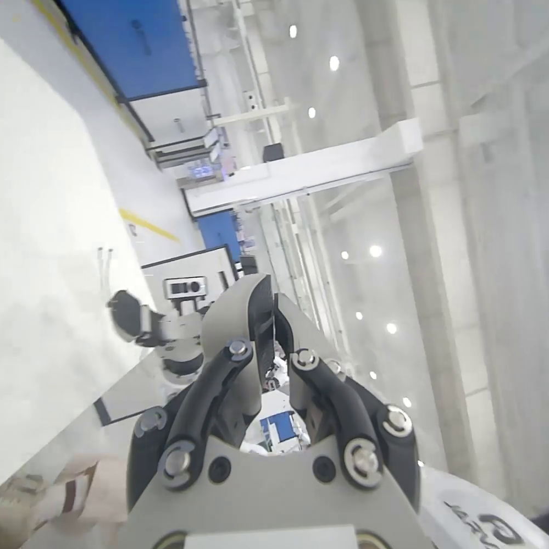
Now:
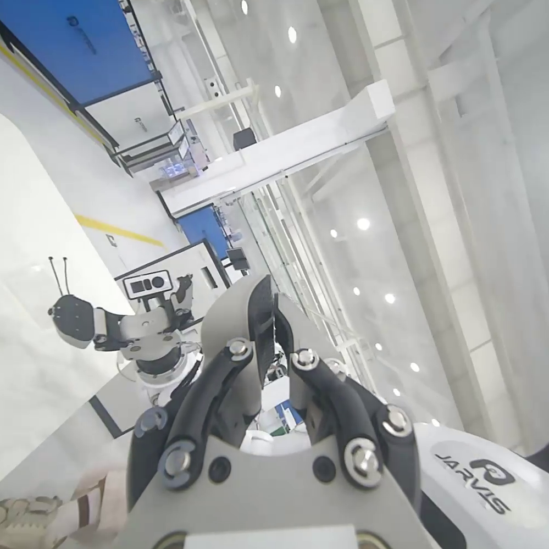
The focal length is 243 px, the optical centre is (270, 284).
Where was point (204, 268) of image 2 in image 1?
[220, 272]
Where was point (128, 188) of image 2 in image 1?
[156, 182]
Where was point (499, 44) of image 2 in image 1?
[532, 102]
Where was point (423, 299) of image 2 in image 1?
[425, 335]
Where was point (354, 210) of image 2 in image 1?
[369, 236]
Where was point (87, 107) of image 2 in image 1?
[132, 102]
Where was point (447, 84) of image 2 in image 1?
[477, 131]
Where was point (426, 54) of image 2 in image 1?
[460, 100]
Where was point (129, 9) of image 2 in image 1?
[186, 17]
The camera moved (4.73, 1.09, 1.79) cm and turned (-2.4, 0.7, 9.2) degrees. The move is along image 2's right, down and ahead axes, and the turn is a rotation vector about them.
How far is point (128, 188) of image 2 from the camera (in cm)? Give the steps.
Match in image 1: (156, 182)
Lens distortion: small
Without the rotation = (156, 182) rotated by (2.4, -0.7, -9.2) degrees = (134, 190)
Parallax in x = 134 − 128 = 6 px, too small to triangulate
Depth ≈ 238.1 cm
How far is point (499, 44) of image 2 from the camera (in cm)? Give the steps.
Match in image 1: (532, 102)
Lens distortion: small
Without the rotation = (532, 102) rotated by (2.4, -0.7, -9.2) degrees = (501, 47)
Parallax in y = 47 − 44 = 3 px, too small to triangulate
Depth ≈ 230.6 cm
